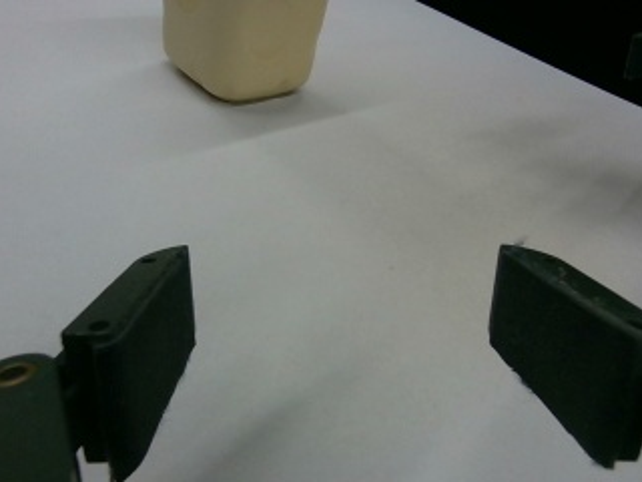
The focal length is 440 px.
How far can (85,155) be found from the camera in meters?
0.21

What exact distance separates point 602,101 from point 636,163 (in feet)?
0.46

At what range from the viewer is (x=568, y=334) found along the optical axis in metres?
0.08

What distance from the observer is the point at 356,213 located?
228 millimetres

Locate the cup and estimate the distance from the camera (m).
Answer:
[245, 47], 0.247 m

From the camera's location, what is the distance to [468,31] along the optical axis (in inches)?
22.66

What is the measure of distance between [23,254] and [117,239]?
3.3 centimetres

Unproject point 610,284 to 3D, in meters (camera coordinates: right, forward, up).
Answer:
(0.154, 0.235, -0.023)

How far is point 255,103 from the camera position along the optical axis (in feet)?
0.96

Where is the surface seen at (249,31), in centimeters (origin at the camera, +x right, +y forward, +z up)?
(-4.0, 24.1, 11.7)

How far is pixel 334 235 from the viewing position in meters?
0.21

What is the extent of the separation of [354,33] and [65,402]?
1.531 feet

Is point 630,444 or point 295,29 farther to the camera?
point 295,29

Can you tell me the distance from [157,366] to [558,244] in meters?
0.24

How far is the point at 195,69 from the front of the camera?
0.885 ft

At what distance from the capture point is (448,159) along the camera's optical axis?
0.30 meters

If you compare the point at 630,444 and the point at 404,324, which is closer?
the point at 630,444

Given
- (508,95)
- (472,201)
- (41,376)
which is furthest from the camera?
(508,95)
